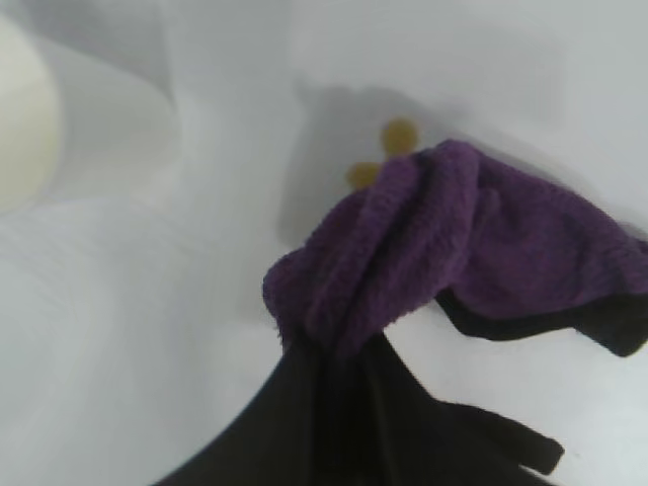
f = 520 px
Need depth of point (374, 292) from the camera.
11.2 centimeters
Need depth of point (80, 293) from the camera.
24.7 centimeters
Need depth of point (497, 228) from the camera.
19.1 centimeters
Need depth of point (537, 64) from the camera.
20.6 centimeters
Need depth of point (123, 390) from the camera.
24.5 centimeters
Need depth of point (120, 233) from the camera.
24.2 centimeters
